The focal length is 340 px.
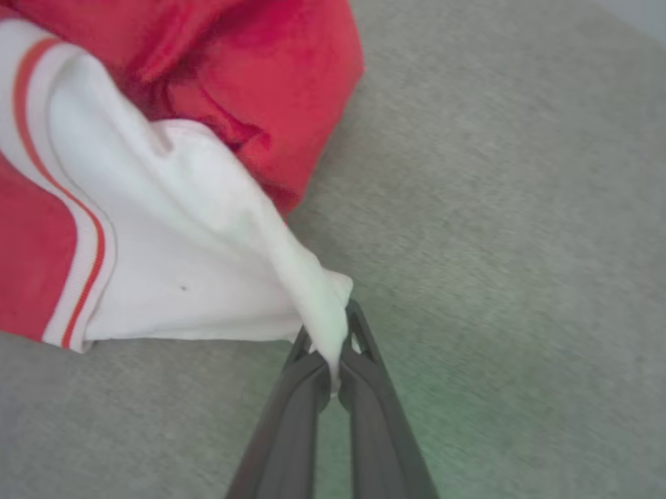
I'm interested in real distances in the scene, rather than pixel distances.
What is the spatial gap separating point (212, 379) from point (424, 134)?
0.129 m

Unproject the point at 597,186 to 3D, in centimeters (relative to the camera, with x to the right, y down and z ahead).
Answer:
(12.0, -2.8, 15.4)

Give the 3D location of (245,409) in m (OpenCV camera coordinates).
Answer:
(-0.031, 0.057, 0.123)

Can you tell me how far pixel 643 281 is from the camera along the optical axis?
0.146 meters

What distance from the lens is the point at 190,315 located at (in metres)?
0.109

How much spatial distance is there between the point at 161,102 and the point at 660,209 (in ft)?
0.699

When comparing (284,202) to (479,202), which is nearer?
(284,202)

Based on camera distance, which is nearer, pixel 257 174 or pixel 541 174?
pixel 257 174

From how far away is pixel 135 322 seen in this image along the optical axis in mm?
112

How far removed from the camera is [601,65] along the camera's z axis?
178mm

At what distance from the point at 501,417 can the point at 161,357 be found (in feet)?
0.417

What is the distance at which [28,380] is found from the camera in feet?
0.397

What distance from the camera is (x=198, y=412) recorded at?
0.400 ft

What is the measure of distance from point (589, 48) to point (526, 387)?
0.181m

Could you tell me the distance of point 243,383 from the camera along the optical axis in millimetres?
124

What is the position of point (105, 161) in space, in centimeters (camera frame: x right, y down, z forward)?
(-6.0, -2.3, 8.9)

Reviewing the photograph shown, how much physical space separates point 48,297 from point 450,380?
0.143m

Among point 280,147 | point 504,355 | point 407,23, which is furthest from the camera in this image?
point 407,23

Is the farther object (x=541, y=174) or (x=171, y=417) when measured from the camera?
(x=541, y=174)

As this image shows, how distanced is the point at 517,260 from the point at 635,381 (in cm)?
6.8

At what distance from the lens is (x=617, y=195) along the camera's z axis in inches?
6.09

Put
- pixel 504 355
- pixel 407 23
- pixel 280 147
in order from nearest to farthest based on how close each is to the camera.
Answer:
pixel 280 147 < pixel 504 355 < pixel 407 23

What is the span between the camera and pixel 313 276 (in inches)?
3.46
